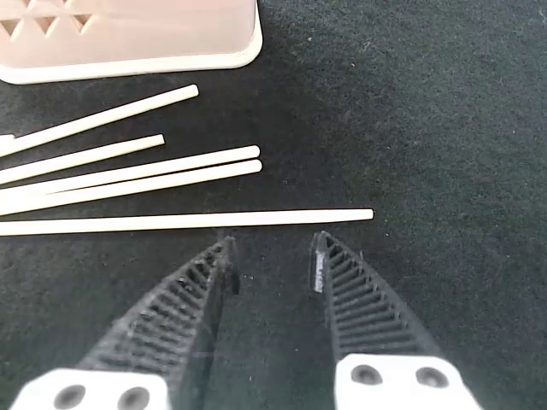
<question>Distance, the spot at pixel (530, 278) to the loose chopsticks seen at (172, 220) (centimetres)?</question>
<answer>Approximately 16.6 centimetres.</answer>
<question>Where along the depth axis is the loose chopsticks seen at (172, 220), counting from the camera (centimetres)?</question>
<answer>It's 18.0 centimetres away.</answer>
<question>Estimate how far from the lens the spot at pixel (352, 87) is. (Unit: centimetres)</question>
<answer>Maybe 21.2 centimetres.</answer>
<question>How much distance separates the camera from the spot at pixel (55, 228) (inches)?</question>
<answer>Approximately 7.0 inches.</answer>
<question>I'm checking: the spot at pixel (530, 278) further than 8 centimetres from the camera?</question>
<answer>Yes.</answer>
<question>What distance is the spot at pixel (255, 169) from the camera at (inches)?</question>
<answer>Around 7.5 inches.</answer>
